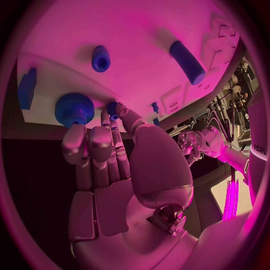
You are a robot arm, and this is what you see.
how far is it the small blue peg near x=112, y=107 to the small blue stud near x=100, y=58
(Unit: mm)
80 mm
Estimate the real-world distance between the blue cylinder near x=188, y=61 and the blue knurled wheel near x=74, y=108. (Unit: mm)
128 mm
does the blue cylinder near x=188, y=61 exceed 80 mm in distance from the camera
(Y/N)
N
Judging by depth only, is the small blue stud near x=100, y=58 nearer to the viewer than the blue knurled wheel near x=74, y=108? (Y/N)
Y
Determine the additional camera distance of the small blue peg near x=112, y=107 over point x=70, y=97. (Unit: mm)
46 mm
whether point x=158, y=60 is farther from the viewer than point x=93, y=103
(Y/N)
N
